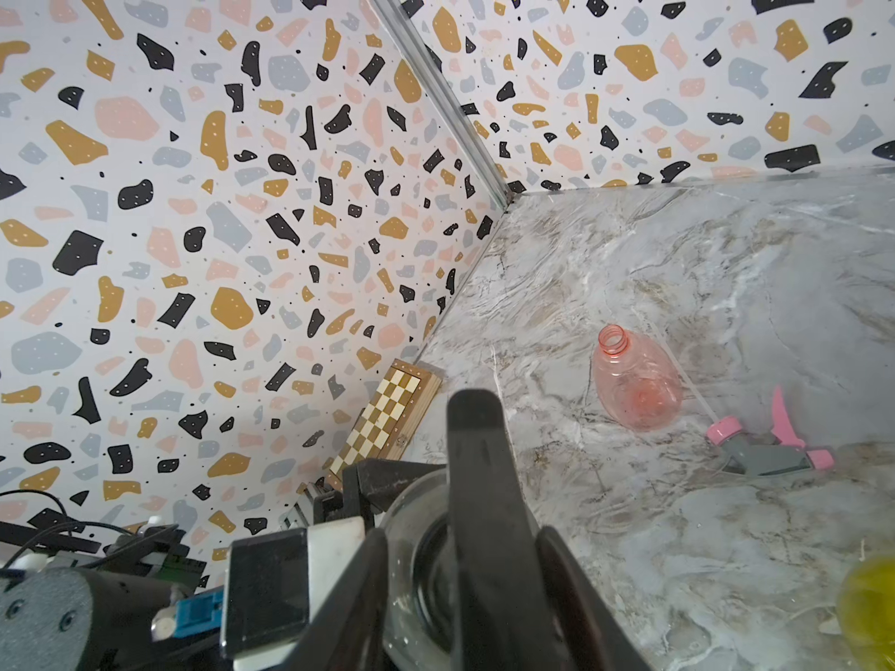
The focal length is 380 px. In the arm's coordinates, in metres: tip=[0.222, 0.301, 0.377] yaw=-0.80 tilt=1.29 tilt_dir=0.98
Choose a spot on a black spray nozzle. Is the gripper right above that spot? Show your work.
Black spray nozzle: pixel (479, 464)
Spot straight below the gripper: (714, 667)
Gap right in the picture ≈ 0.015 m (measured parallel to the ground, though from here the point appears left of the landing spot)
Gap up in the picture ≈ 0.011 m
Picture right, in the arm's axes = (cos(yaw), sin(yaw)) = (cos(-0.80), sin(-0.80)) = (0.697, -0.717)
Picture up, in the arm's axes = (-sin(yaw), cos(yaw)) = (0.717, 0.697)
Move = gap right * picture right + gap up * picture up = 0.015 * (0.697, -0.717) + 0.011 * (0.717, 0.697) = (0.018, -0.003) m
Goal = tip + move = (0.222, 0.301) + (0.018, -0.003) = (0.240, 0.298) m
Distance to move = sqrt(0.018^2 + (-0.003)^2) = 0.018 m
Lined up (within 0.02 m)? 0.018 < 0.02, so yes
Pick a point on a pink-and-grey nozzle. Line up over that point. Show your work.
Pink-and-grey nozzle: pixel (769, 451)
Spot straight below the gripper: (714, 667)
Gap right in the picture ≈ 0.107 m
Gap up in the picture ≈ 0.140 m
Picture right, in the arm's axes = (cos(yaw), sin(yaw)) = (cos(-0.80), sin(-0.80)) = (0.697, -0.717)
Picture up, in the arm's axes = (-sin(yaw), cos(yaw)) = (0.717, 0.697)
Move = gap right * picture right + gap up * picture up = 0.107 * (0.697, -0.717) + 0.140 * (0.717, 0.697) = (0.175, 0.021) m
Goal = tip + move = (0.222, 0.301) + (0.175, 0.021) = (0.397, 0.322) m
Distance to move = sqrt(0.175^2 + 0.021^2) = 0.176 m
Lined up already (within 0.02 m)? 0.176 >= 0.02, so no
